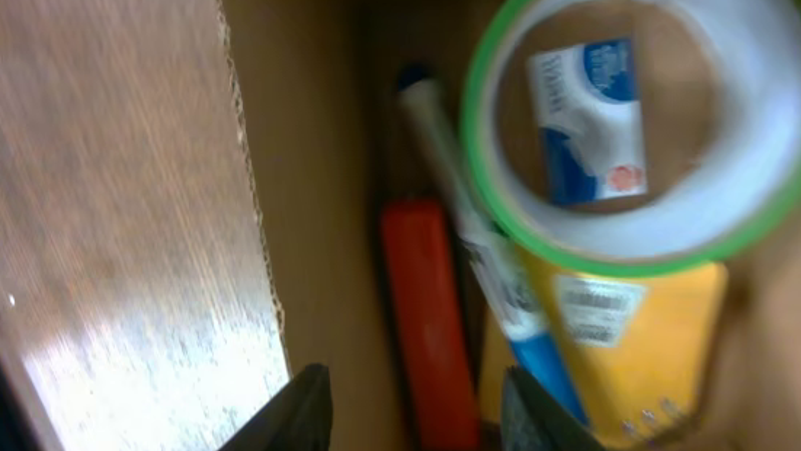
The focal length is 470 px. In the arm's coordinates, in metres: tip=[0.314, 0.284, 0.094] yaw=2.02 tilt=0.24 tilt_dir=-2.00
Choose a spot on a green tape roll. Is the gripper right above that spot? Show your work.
Green tape roll: at (781, 37)
Spot straight below the gripper: (447, 271)
Gap right in the picture ≈ 0.082 m
Gap up in the picture ≈ 0.071 m
Picture right, in the arm's axes = (cos(yaw), sin(yaw)) = (cos(2.02), sin(2.02)) = (-0.434, 0.901)
Picture up, in the arm's axes = (-sin(yaw), cos(yaw)) = (-0.901, -0.434)
Move = gap right * picture right + gap up * picture up = 0.082 * (-0.434, 0.901) + 0.071 * (-0.901, -0.434) = (-0.100, 0.043) m
New position = tip + move = (0.314, 0.284) + (-0.100, 0.043) = (0.214, 0.327) m
Distance to move = sqrt((-0.100)^2 + 0.043^2) = 0.109 m
Lined up (within 0.02 m)? 0.109 >= 0.02, so no
